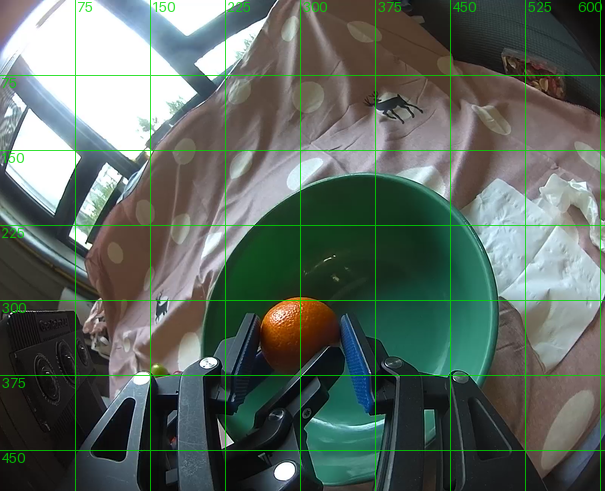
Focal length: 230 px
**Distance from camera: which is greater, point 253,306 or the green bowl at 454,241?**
That would be point 253,306.

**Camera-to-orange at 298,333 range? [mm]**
109 mm from the camera.

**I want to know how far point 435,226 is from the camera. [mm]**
I'd estimate 128 mm.

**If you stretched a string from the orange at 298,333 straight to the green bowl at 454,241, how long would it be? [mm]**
It's about 100 mm.

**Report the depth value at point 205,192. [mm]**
Approximately 465 mm.

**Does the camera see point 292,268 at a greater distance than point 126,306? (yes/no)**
No

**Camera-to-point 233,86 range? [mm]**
Point 233,86 sits about 421 mm away.

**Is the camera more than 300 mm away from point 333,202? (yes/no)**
No

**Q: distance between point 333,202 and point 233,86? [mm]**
My estimate is 466 mm.

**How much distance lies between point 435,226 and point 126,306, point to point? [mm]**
Approximately 799 mm.

